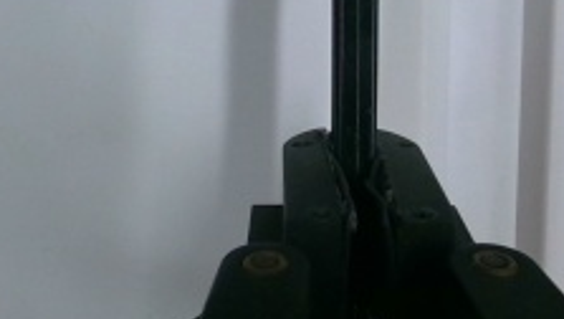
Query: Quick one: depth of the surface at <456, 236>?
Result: It's roughly 8.0 cm from the lens.
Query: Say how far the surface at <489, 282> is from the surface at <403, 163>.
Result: Looks like 3.1 cm.
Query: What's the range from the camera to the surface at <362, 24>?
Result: The camera is 9.3 cm from the surface at <362, 24>.
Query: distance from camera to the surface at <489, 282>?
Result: It's 6.8 cm away.
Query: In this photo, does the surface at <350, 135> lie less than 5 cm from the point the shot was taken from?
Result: No
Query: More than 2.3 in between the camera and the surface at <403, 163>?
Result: Yes
